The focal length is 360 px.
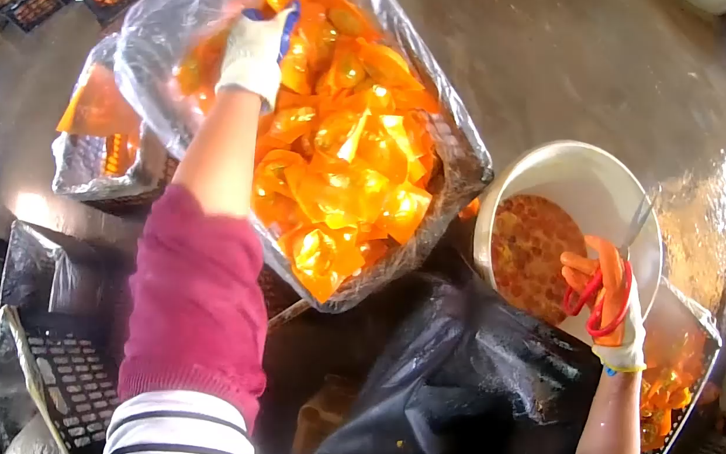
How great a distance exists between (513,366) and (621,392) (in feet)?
0.45

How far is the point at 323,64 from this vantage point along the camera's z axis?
0.46m

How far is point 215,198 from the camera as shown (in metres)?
0.29

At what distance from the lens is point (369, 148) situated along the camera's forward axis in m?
0.43

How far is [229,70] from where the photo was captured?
0.31m

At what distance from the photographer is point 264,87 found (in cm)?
32.2

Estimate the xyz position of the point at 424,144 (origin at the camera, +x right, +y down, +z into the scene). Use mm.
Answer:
(90, -119, 509)

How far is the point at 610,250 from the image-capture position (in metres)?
0.34

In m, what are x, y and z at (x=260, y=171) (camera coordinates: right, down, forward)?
(-0.125, -0.068, 0.424)

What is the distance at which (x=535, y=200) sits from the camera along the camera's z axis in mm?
671

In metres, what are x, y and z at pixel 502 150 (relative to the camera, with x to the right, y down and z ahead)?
(0.369, -0.198, 0.882)

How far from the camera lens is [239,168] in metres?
0.30

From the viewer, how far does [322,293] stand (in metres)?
0.45
